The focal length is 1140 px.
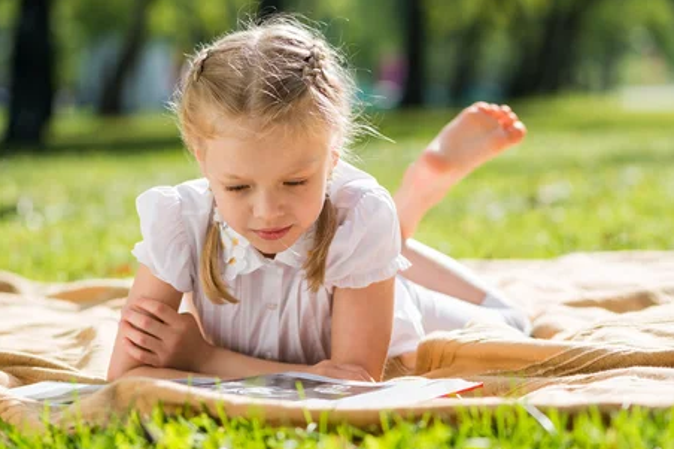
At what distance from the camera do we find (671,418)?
2270mm

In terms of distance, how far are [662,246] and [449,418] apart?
354 cm

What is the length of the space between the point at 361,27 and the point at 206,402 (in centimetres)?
4454

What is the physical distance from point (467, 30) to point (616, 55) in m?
21.3

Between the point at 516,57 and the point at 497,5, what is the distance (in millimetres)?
10541

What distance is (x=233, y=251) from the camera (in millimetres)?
3260

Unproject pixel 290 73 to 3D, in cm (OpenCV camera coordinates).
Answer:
(-12, -39, 300)

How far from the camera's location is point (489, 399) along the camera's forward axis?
2.47m

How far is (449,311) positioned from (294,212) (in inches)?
43.7

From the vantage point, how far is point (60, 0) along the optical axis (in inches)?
1107

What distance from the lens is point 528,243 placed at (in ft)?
20.2

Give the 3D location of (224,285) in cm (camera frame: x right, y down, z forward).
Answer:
(-32, 18, 329)

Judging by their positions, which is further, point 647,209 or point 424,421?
point 647,209

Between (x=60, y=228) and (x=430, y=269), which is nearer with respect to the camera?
(x=430, y=269)

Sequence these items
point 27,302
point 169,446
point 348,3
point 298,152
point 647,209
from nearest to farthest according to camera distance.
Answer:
point 169,446
point 298,152
point 27,302
point 647,209
point 348,3

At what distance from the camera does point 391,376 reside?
3474 millimetres

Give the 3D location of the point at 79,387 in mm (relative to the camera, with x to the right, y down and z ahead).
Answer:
(-669, 423, 2992)

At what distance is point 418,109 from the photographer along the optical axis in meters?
24.2

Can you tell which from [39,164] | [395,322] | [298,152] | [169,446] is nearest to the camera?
[169,446]

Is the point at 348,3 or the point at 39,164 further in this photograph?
the point at 348,3

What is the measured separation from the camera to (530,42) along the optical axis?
37.9 metres

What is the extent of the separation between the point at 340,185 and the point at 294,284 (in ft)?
1.03

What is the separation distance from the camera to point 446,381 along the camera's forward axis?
2.84 meters
